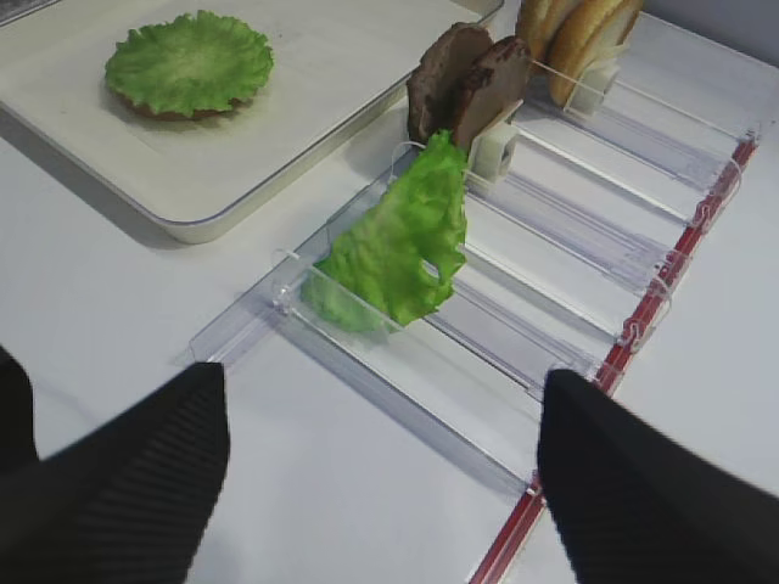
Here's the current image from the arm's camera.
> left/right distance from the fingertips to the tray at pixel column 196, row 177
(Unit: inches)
Left by 4.9 in
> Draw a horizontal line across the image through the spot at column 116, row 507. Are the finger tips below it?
No
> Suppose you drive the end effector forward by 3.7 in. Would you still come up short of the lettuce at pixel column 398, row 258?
Yes
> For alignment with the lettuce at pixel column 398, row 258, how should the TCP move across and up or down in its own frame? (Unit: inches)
Right by 0.2 in / down by 1.3 in
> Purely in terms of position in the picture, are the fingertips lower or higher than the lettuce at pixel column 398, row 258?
Lower
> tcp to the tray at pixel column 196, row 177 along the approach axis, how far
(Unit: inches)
11.0 in
